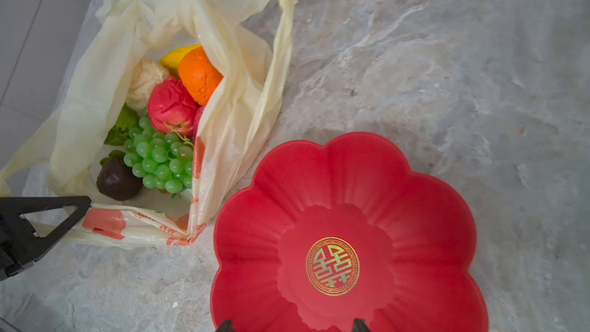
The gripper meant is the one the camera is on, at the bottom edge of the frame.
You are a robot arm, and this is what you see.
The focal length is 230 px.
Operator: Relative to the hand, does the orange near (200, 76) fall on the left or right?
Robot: left
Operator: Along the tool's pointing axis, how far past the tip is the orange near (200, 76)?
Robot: 27.0 centimeters
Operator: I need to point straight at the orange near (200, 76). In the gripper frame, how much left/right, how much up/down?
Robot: left 12.2 centimeters / up 8.3 centimeters
